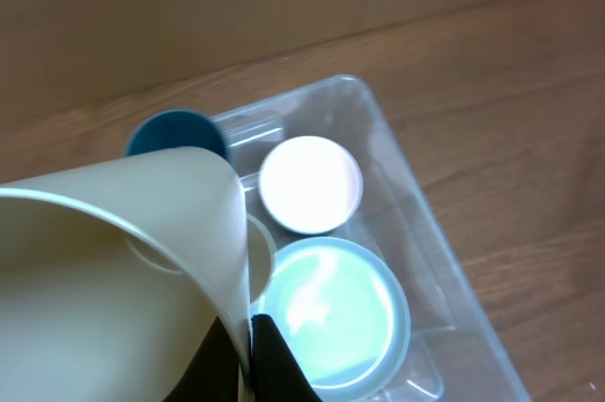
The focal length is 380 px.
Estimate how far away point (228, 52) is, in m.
0.550
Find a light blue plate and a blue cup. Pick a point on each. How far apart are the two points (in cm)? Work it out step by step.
Light blue plate: at (334, 303), depth ≈ 46.4 cm
Blue cup: at (178, 128), depth ≈ 35.1 cm
Gap in the image plane ≈ 26.0 cm
Depth gap = 46.4 - 35.1 = 11.3 cm
Straight-line distance = √(gap in the image plane² + depth gap²) = √(26.0² + 11.3²) = 28.3 cm
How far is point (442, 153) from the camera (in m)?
0.535
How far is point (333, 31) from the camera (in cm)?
56.9
